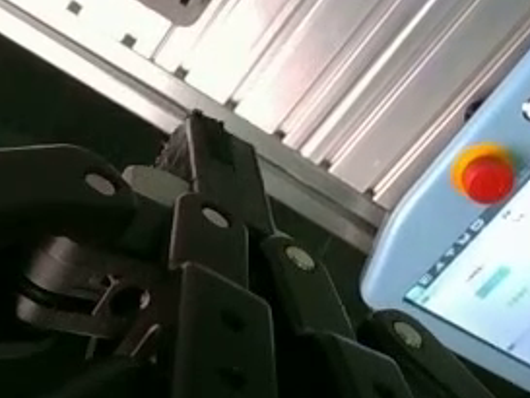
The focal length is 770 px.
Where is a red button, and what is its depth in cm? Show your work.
Pixel: (490, 177)
Edges: (464, 192), (511, 168)
Span in pixels = √((511 − 464)² + (192 − 168)²) = 53 px
True span ≈ 3.0 cm
Distance from the camera = focal length × true span / span in pixels = 770 × 3.0 / 53 = 43.6 cm
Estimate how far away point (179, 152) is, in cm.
15.9
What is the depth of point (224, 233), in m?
0.12
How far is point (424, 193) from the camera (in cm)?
49.2
